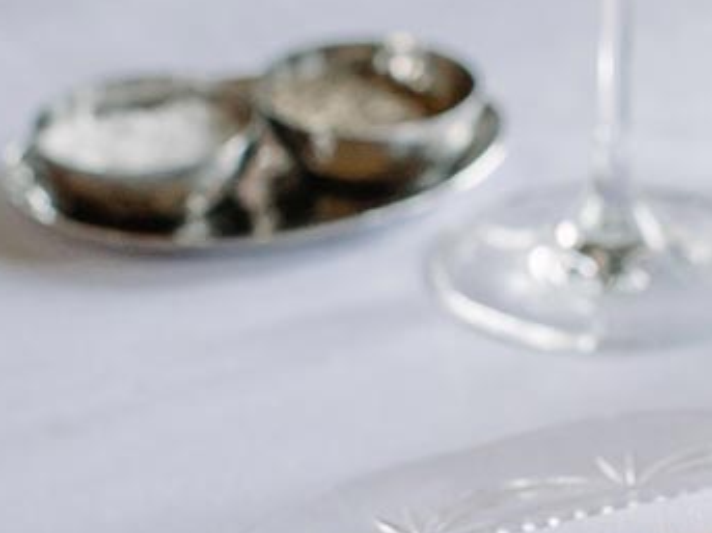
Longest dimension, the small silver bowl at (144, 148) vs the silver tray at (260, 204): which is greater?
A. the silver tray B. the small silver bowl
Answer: A. the silver tray
